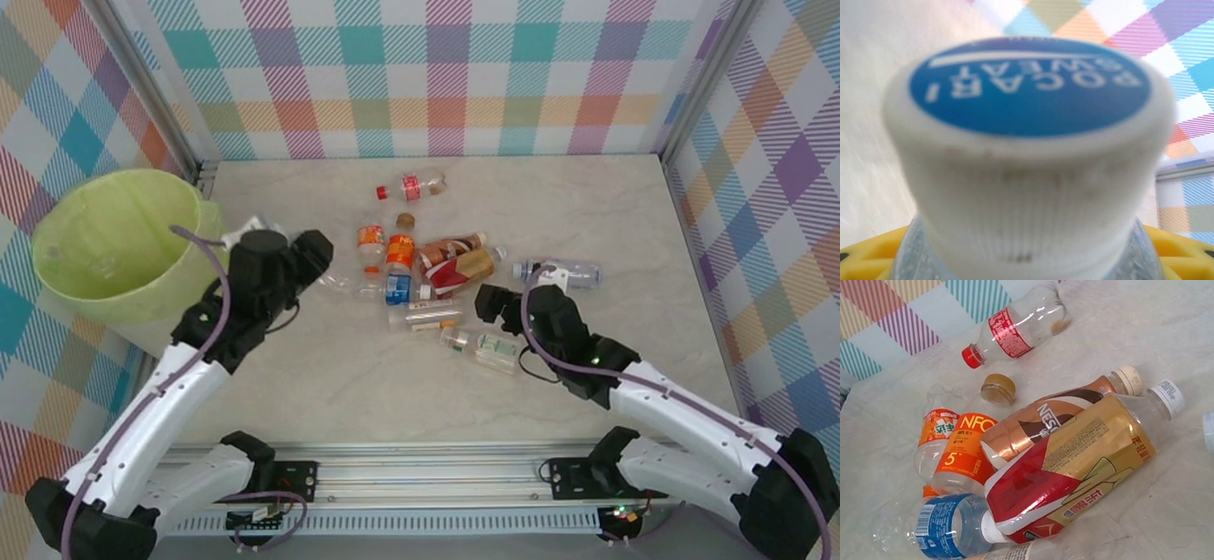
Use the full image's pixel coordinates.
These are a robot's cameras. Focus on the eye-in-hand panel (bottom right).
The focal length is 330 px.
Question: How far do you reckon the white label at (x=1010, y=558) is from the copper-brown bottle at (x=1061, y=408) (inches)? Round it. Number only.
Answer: 6

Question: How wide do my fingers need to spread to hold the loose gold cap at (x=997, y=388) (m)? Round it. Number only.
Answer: 0.04

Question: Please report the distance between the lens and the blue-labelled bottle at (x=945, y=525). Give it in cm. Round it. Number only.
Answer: 28

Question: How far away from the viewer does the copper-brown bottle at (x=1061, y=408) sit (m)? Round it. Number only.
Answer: 0.30

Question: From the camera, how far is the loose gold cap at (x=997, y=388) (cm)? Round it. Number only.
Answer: 39

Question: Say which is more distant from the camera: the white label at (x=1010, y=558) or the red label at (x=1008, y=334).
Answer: red label

